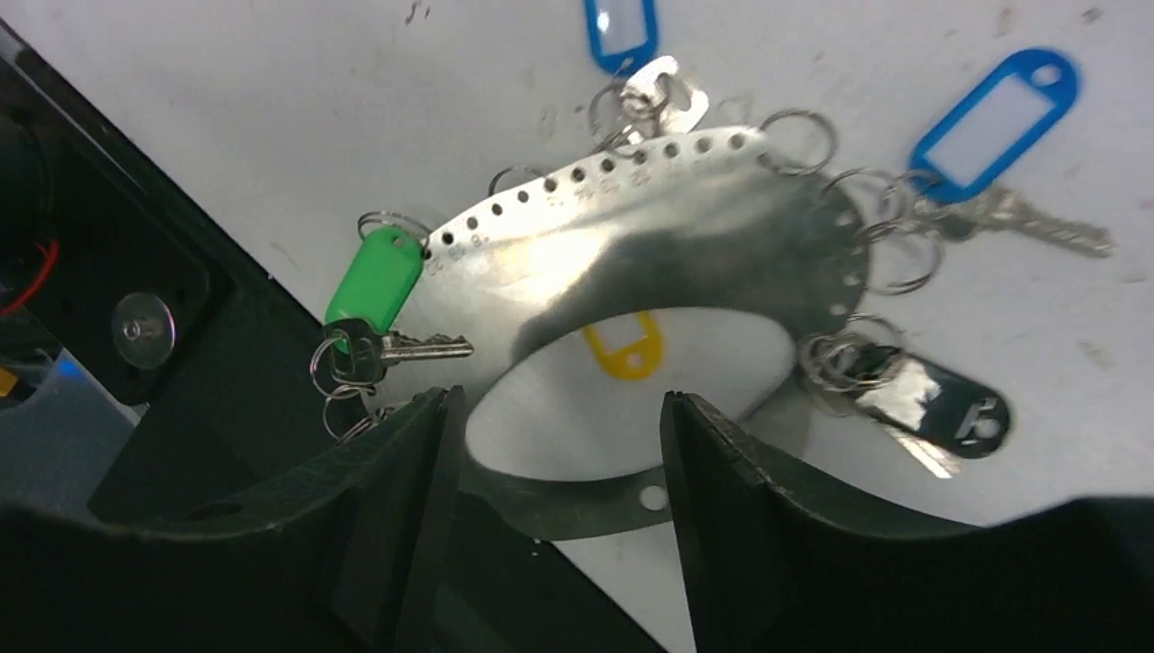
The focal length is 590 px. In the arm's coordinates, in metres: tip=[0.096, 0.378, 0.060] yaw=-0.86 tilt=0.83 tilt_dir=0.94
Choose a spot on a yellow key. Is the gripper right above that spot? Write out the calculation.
Yellow key: at (630, 363)
Where the gripper would land: (598, 370)
Gap right in the image ≈ 0.010 m
Gap up in the image ≈ 0.002 m
Image right, in the arm's axes = (cos(yaw), sin(yaw)) = (cos(-0.86), sin(-0.86)) = (0.652, -0.758)
Image up, in the arm's axes = (-sin(yaw), cos(yaw)) = (0.758, 0.652)
Move = gap right · image right + gap up · image up = 0.010 · (0.652, -0.758) + 0.002 · (0.758, 0.652) = (0.008, -0.006) m
Target = tip + move = (0.096, 0.378) + (0.008, -0.006) = (0.104, 0.372) m
Distance to move = √(0.008² + (-0.006)²) = 0.010 m
Lined up (within 0.02 m)? 0.010 < 0.02, so yes
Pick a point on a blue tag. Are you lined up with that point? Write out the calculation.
Blue tag: at (1019, 101)
Where the gripper would land: (598, 370)
Gap right in the image ≈ 0.119 m
Gap up in the image ≈ 0.080 m
Image right, in the arm's axes = (cos(yaw), sin(yaw)) = (cos(-0.86), sin(-0.86)) = (0.652, -0.758)
Image up, in the arm's axes = (-sin(yaw), cos(yaw)) = (0.758, 0.652)
Move = gap right · image right + gap up · image up = 0.119 · (0.652, -0.758) + 0.080 · (0.758, 0.652) = (0.138, -0.038) m
Target = tip + move = (0.096, 0.378) + (0.138, -0.038) = (0.234, 0.340) m
Distance to move = √(0.138² + (-0.038)²) = 0.143 m
Lined up (within 0.02 m)? 0.143 ≥ 0.02, so no
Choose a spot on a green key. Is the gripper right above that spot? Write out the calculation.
Green key: at (387, 265)
Where the gripper would land: (598, 370)
Gap right in the image ≈ -0.071 m
Gap up in the image ≈ 0.034 m
Image right, in the arm's axes = (cos(yaw), sin(yaw)) = (cos(-0.86), sin(-0.86)) = (0.652, -0.758)
Image up, in the arm's axes = (-sin(yaw), cos(yaw)) = (0.758, 0.652)
Move = gap right · image right + gap up · image up = -0.071 · (0.652, -0.758) + 0.034 · (0.758, 0.652) = (-0.021, 0.076) m
Target = tip + move = (0.096, 0.378) + (-0.021, 0.076) = (0.075, 0.454) m
Distance to move = √((-0.021)² + 0.076²) = 0.079 m
Lined up (within 0.02 m)? 0.079 ≥ 0.02, so no
